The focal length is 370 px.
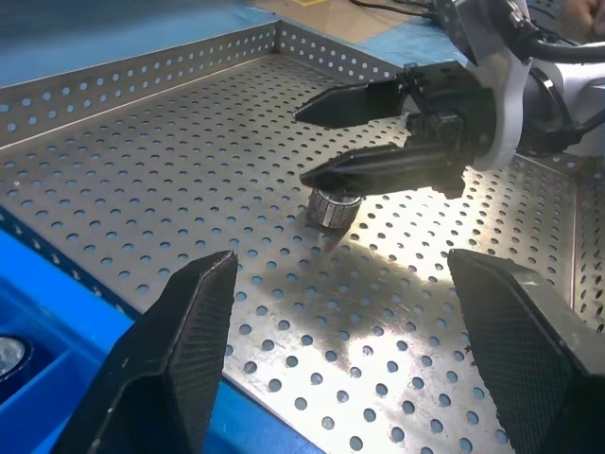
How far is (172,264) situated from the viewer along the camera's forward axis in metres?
0.219

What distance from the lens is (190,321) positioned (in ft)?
0.231

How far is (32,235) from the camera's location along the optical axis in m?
0.180

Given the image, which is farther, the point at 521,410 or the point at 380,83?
the point at 380,83

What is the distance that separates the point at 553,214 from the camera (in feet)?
1.083

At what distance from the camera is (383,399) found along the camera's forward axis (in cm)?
18.0

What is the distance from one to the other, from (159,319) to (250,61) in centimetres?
45.1

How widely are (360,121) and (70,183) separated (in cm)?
20.5

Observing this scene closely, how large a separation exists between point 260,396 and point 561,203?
1.088ft

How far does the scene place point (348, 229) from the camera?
0.265 metres

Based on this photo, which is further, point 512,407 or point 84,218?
point 84,218

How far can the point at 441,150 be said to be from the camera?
0.194 metres

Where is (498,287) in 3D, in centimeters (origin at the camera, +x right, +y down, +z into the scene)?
(4.1, 1.2, 7.8)

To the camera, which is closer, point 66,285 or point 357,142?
point 66,285

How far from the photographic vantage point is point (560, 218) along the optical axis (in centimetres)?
32.7

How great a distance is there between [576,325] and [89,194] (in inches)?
10.57

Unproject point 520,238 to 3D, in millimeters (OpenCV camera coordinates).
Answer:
(173, 8, 294)

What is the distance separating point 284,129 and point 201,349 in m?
0.301

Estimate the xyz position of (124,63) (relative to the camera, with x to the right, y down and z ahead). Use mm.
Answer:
(-154, -143, 319)

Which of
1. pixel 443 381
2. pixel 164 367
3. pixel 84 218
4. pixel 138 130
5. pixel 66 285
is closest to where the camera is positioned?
pixel 164 367

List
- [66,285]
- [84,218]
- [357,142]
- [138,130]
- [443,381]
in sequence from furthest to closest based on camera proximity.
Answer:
[357,142] → [138,130] → [84,218] → [443,381] → [66,285]

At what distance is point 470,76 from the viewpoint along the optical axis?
20.2cm

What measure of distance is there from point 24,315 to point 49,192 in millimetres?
141
